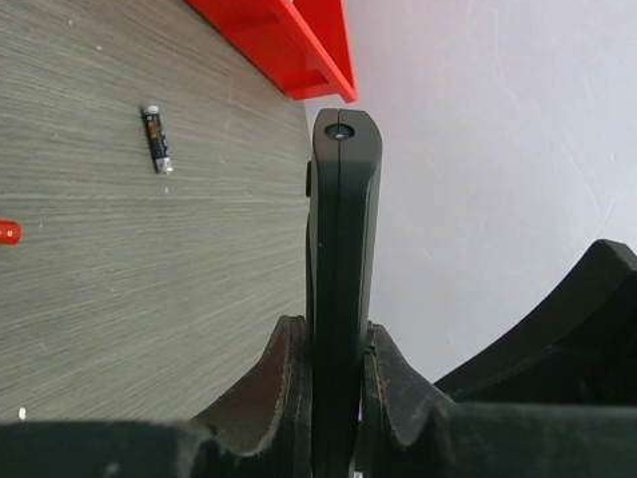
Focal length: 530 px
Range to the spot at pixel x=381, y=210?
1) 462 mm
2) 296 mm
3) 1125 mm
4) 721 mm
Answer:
4
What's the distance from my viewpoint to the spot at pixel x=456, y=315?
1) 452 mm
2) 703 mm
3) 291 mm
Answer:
2
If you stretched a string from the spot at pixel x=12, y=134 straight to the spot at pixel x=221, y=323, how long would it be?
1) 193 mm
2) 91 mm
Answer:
1
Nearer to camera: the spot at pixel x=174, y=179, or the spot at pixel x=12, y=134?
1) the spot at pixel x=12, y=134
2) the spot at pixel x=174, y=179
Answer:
1
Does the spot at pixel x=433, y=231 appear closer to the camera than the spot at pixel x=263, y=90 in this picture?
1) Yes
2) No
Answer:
2
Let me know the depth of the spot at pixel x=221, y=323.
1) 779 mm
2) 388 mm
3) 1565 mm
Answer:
2
